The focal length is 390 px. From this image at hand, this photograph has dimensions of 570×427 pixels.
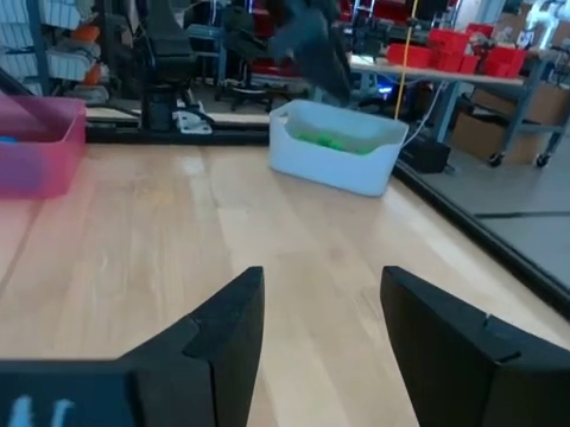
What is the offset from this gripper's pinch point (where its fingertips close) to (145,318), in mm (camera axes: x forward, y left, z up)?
(187, 119, -63)

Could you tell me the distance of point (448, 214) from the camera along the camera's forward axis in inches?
19.92

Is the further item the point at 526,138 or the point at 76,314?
the point at 526,138

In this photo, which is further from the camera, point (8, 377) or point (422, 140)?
point (422, 140)

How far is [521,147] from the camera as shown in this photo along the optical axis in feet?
11.226

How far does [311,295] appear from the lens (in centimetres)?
34.4

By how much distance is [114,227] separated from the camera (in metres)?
0.398

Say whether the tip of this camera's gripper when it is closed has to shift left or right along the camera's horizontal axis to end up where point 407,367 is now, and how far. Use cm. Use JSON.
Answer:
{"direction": "right", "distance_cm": 1.8}

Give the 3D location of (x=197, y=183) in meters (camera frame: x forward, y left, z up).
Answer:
(0.513, 0.116, 0.040)

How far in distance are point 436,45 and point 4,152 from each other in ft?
9.367

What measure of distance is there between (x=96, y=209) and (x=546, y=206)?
3130mm

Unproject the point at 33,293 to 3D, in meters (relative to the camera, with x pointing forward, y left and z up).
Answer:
(0.303, 0.200, -0.064)

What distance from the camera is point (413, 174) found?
1.934 feet

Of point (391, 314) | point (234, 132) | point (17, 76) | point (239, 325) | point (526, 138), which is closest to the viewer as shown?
point (239, 325)

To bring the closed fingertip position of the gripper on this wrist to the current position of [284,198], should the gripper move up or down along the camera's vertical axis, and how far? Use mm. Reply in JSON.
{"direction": "up", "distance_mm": 38}

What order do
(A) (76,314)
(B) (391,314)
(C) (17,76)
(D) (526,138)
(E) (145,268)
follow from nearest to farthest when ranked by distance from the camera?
1. (B) (391,314)
2. (A) (76,314)
3. (E) (145,268)
4. (C) (17,76)
5. (D) (526,138)

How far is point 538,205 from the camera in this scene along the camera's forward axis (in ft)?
9.015

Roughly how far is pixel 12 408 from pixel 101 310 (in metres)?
0.293

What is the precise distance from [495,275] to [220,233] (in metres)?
0.300

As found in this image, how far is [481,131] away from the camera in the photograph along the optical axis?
11.190ft

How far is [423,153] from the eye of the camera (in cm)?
297.3

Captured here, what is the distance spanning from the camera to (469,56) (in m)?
2.626

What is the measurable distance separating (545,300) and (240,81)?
396.9 centimetres

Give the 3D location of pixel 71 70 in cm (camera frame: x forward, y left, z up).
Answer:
(232.4, 129.8, 87.2)

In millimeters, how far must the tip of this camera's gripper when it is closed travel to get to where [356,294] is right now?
258

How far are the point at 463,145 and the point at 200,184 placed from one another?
3.595 meters
